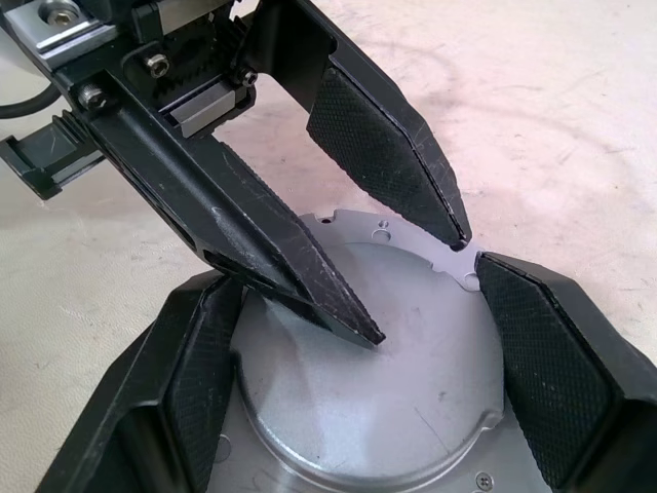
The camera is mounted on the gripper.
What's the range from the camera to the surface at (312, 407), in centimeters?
I'd estimate 8.2 centimeters.
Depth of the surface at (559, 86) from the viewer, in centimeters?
Close to 18.5 centimeters.
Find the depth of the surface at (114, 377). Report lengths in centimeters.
Close to 6.2 centimeters.
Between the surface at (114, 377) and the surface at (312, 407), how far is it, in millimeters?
Around 38 millimeters.
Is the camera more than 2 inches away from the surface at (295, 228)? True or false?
true
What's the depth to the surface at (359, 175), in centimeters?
I'd estimate 10.7 centimeters.
